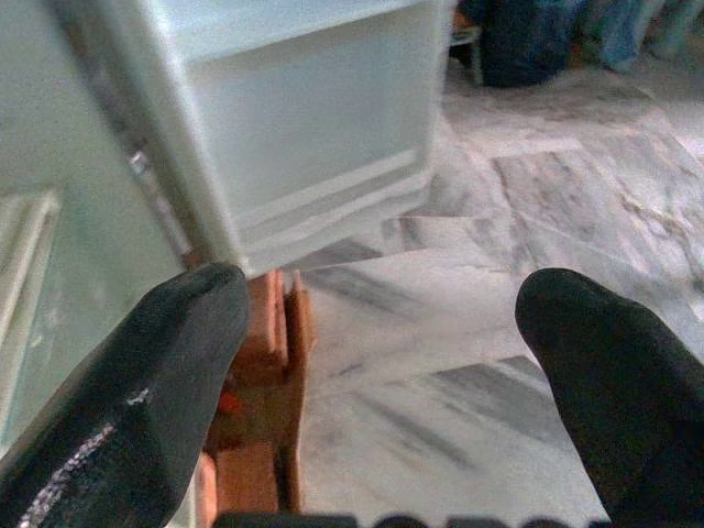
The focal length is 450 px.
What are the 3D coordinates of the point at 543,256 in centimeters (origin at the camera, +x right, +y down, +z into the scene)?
(45.8, -2.1, 107.9)

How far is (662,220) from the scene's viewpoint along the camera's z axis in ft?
3.796

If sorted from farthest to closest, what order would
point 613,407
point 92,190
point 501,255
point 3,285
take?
point 501,255
point 92,190
point 3,285
point 613,407

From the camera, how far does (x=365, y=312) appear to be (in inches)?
38.78

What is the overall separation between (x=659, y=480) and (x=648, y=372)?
0.049 ft

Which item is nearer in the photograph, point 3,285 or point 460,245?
point 3,285

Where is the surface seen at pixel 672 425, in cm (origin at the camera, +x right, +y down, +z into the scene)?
(4.5, 2.2, 6.2)

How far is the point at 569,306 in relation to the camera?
0.089 meters

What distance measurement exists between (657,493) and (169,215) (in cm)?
68.8

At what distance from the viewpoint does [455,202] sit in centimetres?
120.5

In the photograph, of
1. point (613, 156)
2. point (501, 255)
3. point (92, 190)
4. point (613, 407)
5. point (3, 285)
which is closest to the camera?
point (613, 407)

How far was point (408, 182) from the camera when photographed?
0.704 m

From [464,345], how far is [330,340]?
0.924 feet

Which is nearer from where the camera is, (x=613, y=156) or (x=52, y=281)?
(x=52, y=281)

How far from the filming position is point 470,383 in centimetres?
88.5

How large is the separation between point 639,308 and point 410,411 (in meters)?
0.821

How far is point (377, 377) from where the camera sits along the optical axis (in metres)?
0.894

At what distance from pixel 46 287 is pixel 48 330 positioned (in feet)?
0.148

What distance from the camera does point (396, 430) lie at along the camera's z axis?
0.832 meters

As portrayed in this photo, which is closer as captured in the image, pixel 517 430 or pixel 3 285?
pixel 3 285

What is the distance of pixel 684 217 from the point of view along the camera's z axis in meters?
1.166

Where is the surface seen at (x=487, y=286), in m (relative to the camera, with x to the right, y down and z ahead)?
(0.305, 0.049, 1.026)

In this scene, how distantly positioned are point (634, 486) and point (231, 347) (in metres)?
0.076
